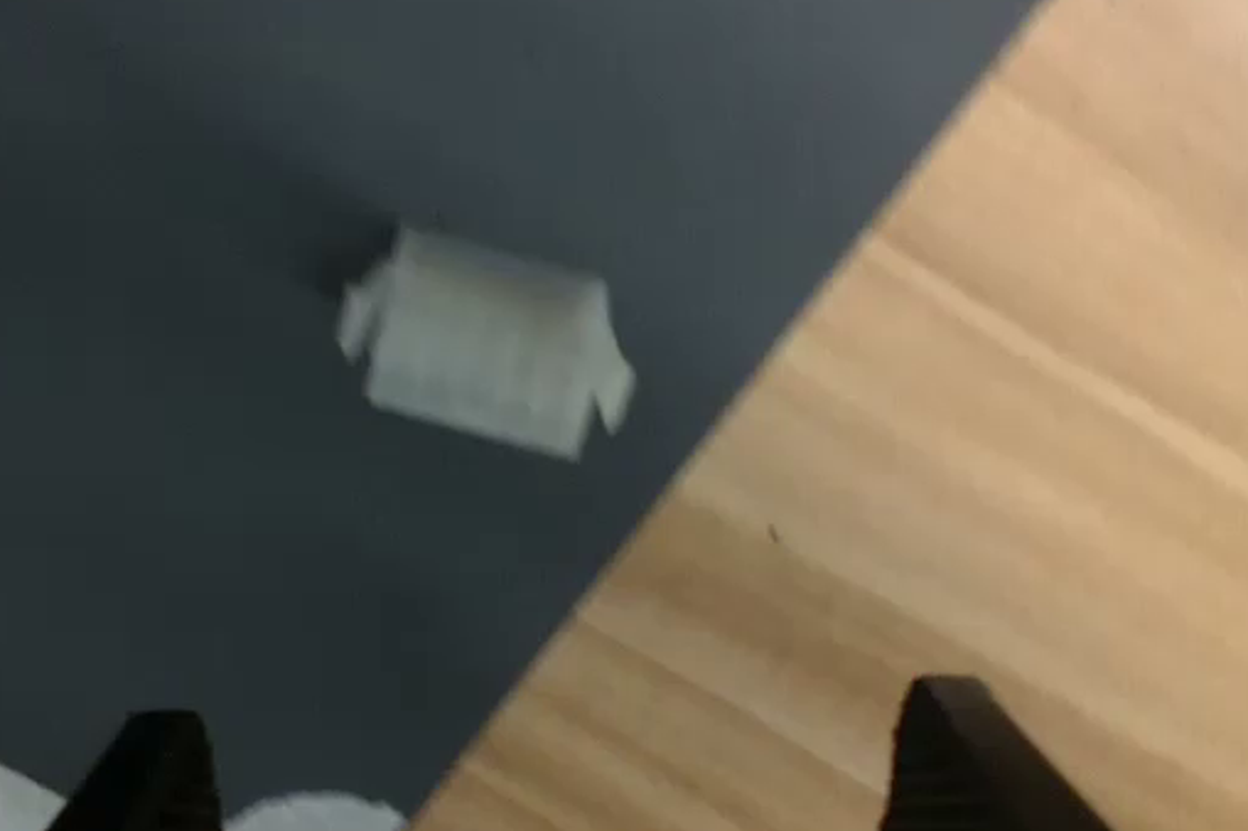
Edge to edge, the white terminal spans 34 mm.
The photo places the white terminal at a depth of 163 mm.
